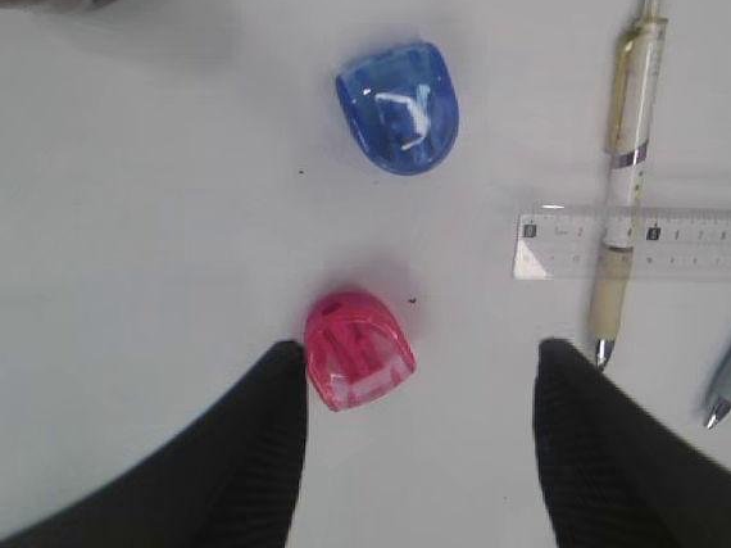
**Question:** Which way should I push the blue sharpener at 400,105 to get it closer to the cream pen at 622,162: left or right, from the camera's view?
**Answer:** right

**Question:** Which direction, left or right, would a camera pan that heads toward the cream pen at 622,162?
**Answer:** right

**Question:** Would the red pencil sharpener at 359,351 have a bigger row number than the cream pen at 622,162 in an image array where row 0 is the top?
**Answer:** yes

